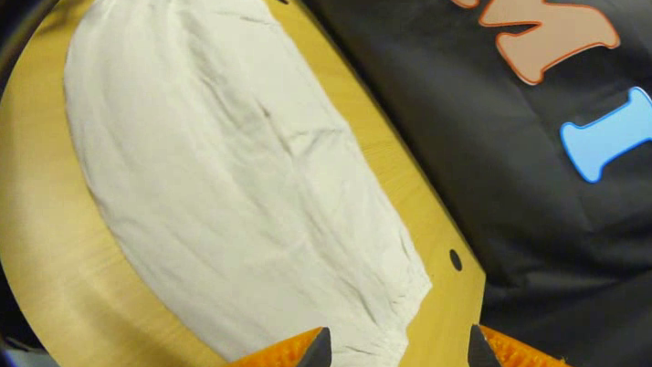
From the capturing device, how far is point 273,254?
0.850 ft

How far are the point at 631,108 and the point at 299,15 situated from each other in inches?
33.30

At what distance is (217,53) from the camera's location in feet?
1.12

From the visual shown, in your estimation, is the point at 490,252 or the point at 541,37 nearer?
the point at 541,37

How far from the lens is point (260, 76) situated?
1.269 feet

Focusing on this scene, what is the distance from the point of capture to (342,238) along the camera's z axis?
33.5 centimetres

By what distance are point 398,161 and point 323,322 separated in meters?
0.45

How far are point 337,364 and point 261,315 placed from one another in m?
0.09

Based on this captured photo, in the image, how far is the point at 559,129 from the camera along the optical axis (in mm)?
462

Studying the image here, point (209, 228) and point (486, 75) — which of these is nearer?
point (209, 228)

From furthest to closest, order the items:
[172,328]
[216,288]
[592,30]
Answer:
1. [592,30]
2. [216,288]
3. [172,328]

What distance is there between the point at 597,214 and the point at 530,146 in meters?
0.26

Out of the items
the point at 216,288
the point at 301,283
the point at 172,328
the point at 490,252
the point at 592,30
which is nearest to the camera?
the point at 172,328

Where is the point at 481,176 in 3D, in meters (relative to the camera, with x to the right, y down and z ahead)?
(0.345, -0.023, 0.586)

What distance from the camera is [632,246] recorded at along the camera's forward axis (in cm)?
42.3

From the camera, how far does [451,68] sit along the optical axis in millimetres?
558

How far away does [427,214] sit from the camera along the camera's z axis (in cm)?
58.4

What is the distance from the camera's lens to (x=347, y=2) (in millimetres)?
616

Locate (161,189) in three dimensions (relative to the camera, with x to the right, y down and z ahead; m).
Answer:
(-0.138, 0.002, 0.214)

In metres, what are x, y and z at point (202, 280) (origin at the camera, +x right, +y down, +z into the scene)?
(-0.098, 0.078, 0.198)

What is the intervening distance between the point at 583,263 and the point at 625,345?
30.8 centimetres

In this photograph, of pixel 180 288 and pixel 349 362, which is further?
pixel 349 362

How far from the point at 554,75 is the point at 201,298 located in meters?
0.70
